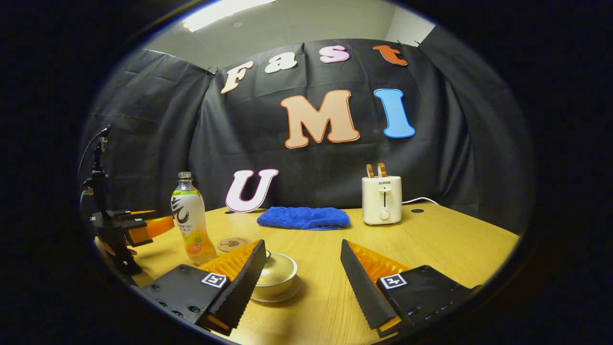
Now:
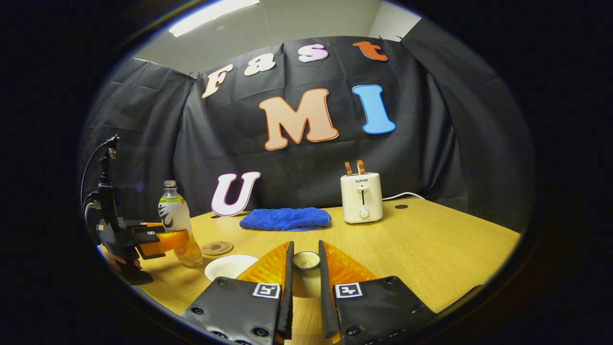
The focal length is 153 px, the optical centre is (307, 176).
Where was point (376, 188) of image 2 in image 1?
[397, 191]
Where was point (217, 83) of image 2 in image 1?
[237, 79]
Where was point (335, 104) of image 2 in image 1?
[357, 106]
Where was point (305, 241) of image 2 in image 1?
[326, 240]
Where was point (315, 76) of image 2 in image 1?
[337, 77]
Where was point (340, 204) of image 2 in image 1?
[359, 205]
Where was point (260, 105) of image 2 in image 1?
[282, 103]
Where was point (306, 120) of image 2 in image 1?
[328, 120]
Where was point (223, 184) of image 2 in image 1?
[239, 180]
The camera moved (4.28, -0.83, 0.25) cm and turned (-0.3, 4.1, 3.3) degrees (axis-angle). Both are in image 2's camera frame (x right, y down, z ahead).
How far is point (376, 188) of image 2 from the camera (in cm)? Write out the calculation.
Same point in image 1: (397, 191)
Lens distortion: too large to triangulate
Depth ≈ 44.6 cm
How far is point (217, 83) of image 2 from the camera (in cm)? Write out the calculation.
Same point in image 1: (237, 79)
Lens distortion: too large to triangulate
Depth ≈ 93.1 cm
